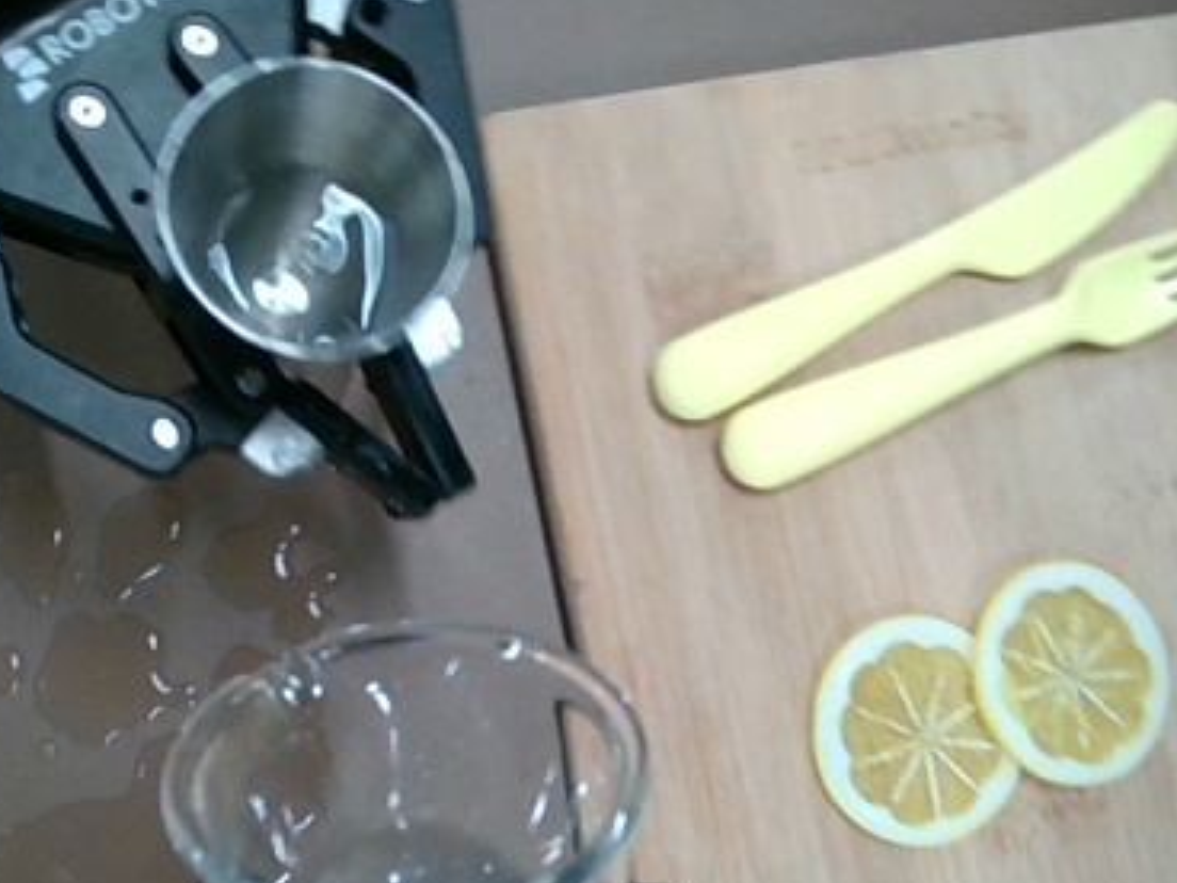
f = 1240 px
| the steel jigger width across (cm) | 5 |
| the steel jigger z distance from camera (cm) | 20 |
